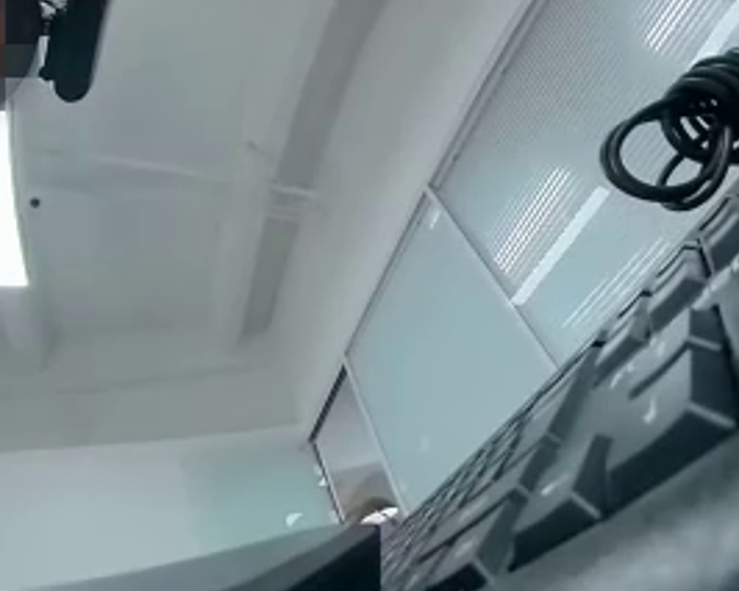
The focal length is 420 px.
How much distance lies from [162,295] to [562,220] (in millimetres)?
2814

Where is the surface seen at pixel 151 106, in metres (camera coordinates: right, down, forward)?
(-1.200, -1.014, 2.165)

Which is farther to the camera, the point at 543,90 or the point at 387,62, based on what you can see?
the point at 387,62

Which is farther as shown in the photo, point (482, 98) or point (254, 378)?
point (254, 378)

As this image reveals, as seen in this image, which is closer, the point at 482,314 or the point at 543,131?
the point at 543,131

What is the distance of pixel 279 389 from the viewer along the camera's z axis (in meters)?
3.23

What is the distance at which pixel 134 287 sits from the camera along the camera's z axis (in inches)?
114.11

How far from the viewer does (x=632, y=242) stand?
3.056 ft

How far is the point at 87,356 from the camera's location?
298.5cm

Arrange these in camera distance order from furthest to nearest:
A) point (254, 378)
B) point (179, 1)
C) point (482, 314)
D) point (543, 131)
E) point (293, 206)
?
point (254, 378)
point (293, 206)
point (179, 1)
point (482, 314)
point (543, 131)

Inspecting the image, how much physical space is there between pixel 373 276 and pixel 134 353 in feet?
7.13

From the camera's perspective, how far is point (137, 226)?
2592mm

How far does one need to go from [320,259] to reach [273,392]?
1.17 m

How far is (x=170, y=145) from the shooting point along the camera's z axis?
2355 millimetres

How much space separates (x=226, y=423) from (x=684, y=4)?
3.27 metres

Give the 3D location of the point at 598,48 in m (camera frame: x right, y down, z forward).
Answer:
(0.637, -0.750, 1.034)

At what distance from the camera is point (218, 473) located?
100.14 inches

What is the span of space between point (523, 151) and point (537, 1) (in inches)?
21.70

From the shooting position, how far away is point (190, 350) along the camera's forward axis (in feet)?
10.70

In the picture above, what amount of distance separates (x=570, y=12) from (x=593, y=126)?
0.44 meters

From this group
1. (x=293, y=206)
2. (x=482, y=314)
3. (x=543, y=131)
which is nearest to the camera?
(x=543, y=131)

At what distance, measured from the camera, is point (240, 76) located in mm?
2216

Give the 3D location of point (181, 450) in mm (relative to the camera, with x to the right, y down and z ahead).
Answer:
(-1229, 966, 2579)
